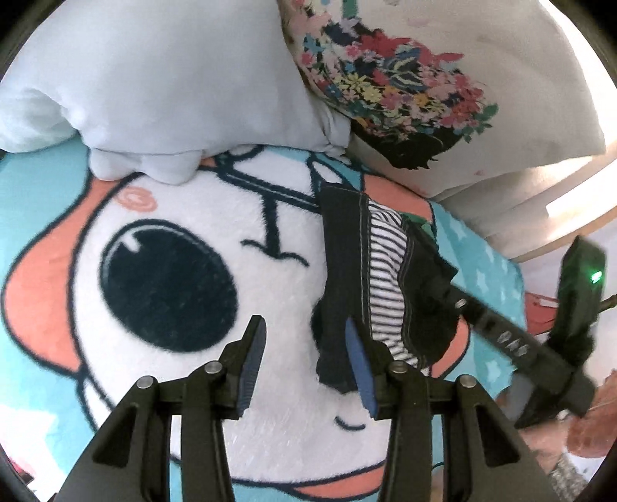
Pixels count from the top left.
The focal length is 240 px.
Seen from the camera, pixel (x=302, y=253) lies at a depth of nineteen centimetres.
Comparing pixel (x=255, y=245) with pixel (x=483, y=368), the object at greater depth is pixel (x=483, y=368).
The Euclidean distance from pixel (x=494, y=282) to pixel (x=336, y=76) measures forty-nine centimetres.
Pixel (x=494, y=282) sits thirty-nine centimetres from the camera.
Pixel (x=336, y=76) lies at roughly fourteen centimetres from the camera.
